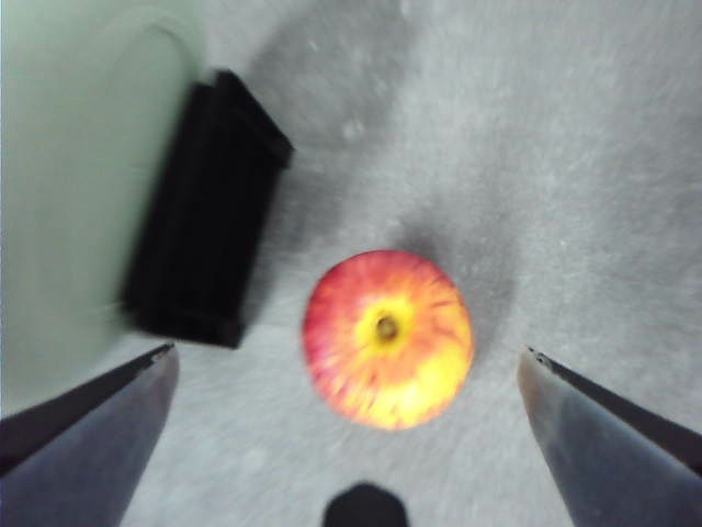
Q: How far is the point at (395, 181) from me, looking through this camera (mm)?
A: 268 millimetres
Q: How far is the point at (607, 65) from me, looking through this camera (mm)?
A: 256 millimetres
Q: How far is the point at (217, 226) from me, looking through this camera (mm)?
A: 233 millimetres
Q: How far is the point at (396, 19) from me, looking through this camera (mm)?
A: 295 millimetres
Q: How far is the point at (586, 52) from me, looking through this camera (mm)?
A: 261 millimetres
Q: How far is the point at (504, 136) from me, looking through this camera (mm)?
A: 260 millimetres
